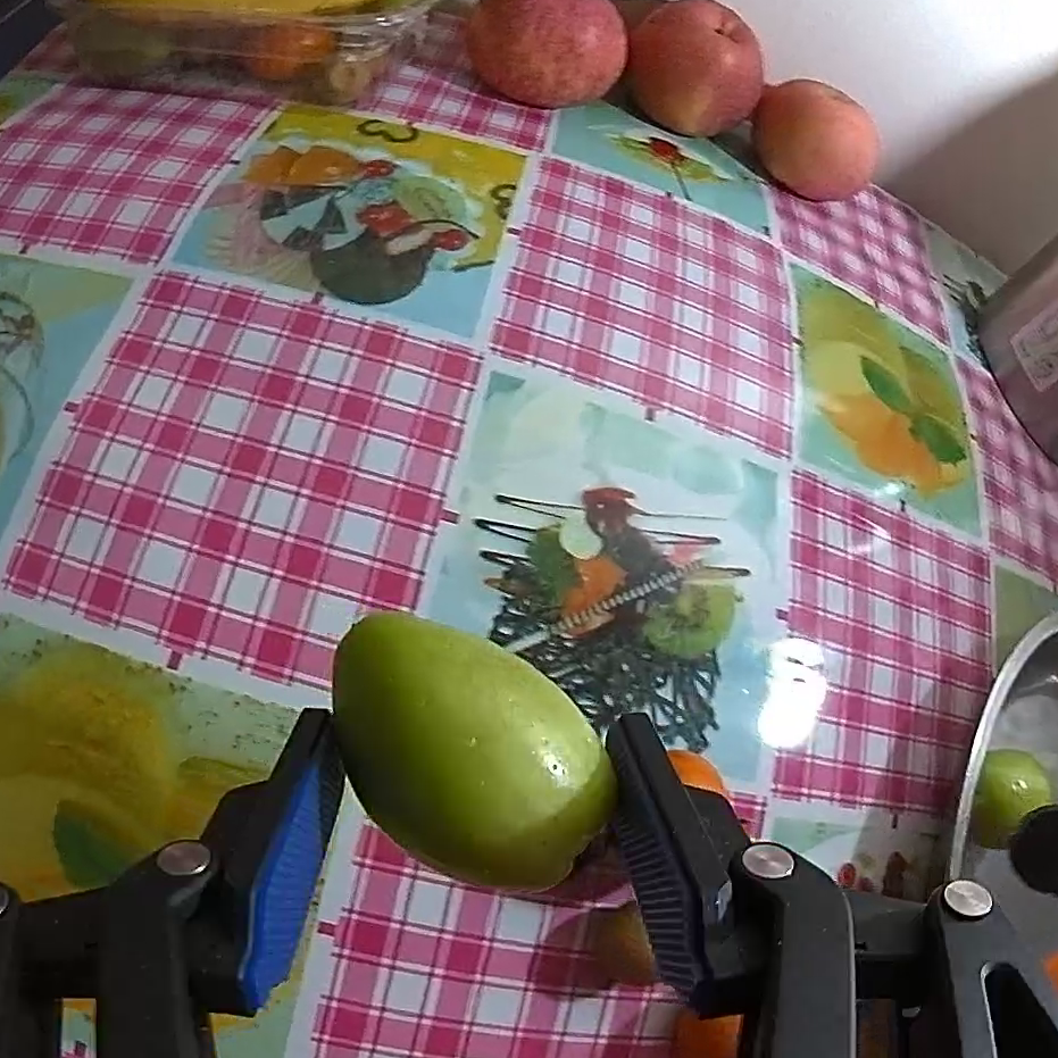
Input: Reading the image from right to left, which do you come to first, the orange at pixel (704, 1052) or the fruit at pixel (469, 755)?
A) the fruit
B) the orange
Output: B) the orange
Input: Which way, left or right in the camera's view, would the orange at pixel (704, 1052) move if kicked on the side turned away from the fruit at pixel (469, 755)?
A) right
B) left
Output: B) left
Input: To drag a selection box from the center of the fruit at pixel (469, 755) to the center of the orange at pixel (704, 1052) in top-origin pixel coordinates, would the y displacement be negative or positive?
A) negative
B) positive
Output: B) positive
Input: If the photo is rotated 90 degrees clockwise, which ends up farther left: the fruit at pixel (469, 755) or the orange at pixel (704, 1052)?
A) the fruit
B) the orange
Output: B) the orange
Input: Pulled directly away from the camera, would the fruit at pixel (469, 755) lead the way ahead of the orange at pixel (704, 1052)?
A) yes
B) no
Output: B) no
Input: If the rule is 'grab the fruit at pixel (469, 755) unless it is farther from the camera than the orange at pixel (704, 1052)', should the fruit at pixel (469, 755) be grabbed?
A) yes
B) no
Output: A) yes
